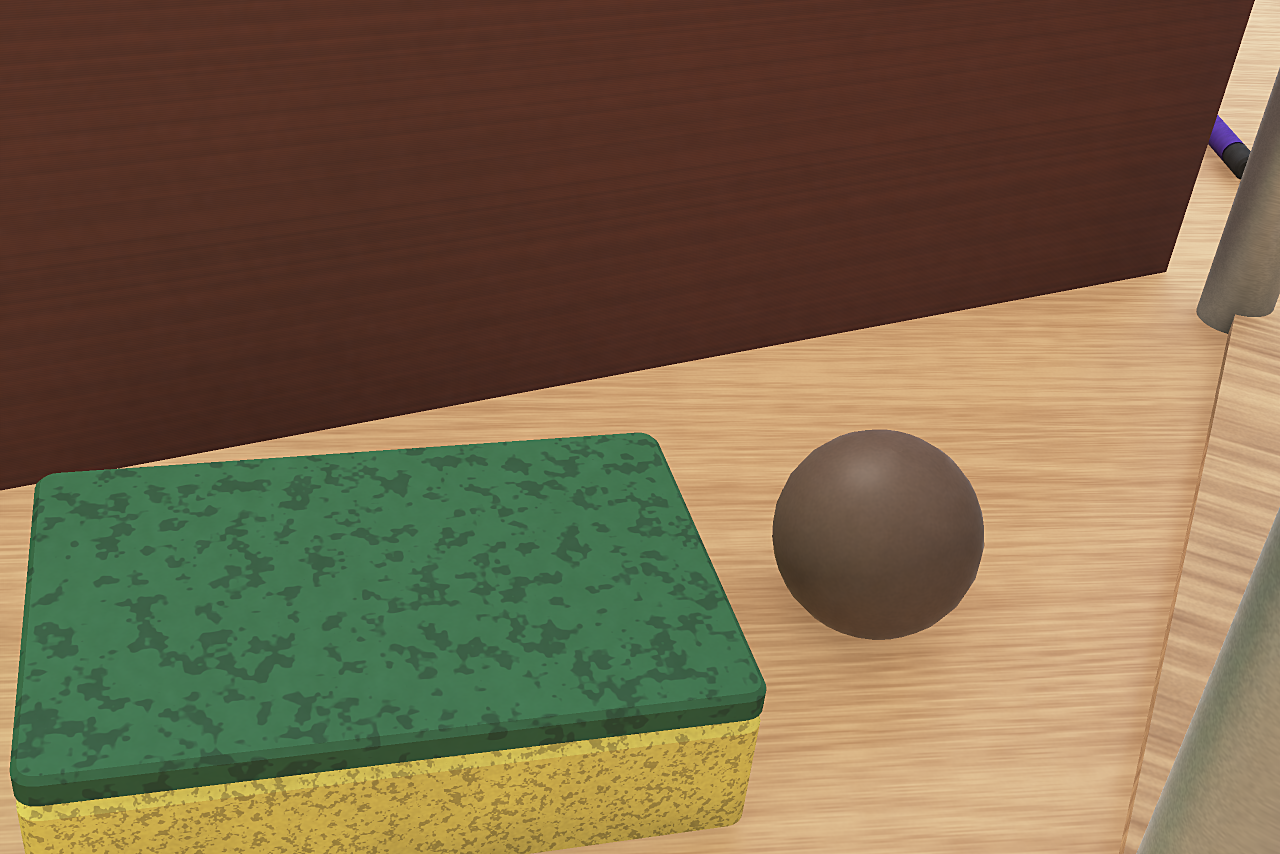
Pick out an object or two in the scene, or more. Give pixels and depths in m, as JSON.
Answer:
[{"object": "sponge", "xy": [378, 656], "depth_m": 0.242}]

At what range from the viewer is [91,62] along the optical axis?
0.906 ft

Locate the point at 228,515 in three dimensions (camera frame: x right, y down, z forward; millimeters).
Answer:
(-70, 15, 266)

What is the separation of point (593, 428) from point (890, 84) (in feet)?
0.343

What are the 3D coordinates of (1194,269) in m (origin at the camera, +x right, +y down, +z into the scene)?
(0.158, -0.045, 0.447)

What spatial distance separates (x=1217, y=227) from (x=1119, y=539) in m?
0.173

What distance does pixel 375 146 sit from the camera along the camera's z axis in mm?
310

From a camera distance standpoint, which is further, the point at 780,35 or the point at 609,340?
the point at 609,340

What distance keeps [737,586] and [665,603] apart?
0.185 feet

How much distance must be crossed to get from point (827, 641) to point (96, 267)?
15.7 cm

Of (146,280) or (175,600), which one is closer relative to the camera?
(175,600)

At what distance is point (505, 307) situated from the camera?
34.6cm

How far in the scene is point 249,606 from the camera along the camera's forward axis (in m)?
0.248

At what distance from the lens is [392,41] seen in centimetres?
29.9

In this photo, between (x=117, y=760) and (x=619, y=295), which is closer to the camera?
(x=117, y=760)

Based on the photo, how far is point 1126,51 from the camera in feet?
1.274

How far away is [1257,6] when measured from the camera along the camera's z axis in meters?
0.650

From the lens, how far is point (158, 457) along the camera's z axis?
1.075ft
